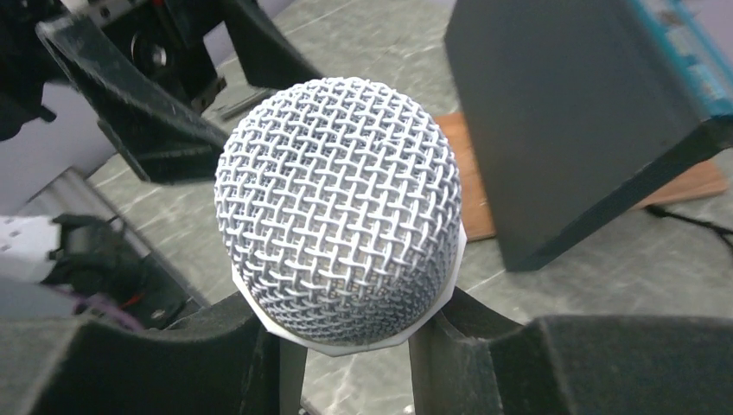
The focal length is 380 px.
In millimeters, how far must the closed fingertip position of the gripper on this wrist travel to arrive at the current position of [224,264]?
474

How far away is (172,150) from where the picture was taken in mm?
221

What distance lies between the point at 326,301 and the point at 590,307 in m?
0.50

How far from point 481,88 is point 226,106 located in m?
0.47

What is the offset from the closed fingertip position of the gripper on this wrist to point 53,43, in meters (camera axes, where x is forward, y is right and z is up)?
(0.023, -0.143, 0.094)

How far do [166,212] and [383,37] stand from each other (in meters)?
0.52

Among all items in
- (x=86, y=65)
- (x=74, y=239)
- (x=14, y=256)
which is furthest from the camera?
(x=74, y=239)

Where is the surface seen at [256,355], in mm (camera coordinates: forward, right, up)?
(71, -22, -29)

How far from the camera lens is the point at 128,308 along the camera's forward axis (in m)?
0.54

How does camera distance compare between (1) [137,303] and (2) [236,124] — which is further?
(2) [236,124]

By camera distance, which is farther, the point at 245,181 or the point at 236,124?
the point at 236,124

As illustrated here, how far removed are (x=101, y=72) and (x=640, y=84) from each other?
0.34 m

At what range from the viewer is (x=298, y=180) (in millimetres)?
66

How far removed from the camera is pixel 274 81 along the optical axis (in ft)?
0.95

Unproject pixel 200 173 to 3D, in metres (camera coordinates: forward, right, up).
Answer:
(0.234, -0.108, 0.020)

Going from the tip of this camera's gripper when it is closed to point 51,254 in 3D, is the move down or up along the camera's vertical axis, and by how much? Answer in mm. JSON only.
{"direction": "down", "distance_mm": 37}

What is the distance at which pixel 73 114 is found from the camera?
25.44 inches

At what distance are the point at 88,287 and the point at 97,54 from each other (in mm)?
395

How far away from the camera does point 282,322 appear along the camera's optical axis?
0.243ft

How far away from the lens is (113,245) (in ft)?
1.60

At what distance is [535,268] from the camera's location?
464 mm

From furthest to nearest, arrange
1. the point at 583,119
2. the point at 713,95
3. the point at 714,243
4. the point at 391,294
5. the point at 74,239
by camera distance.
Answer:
the point at 714,243, the point at 74,239, the point at 583,119, the point at 713,95, the point at 391,294

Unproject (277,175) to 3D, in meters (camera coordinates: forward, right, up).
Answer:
(0.067, -0.017, 0.005)

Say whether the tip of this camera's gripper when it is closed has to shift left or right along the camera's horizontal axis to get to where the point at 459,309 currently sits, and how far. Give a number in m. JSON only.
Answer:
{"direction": "right", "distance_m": 0.025}

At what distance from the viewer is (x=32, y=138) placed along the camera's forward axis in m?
0.62

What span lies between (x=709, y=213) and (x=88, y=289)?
0.81 m
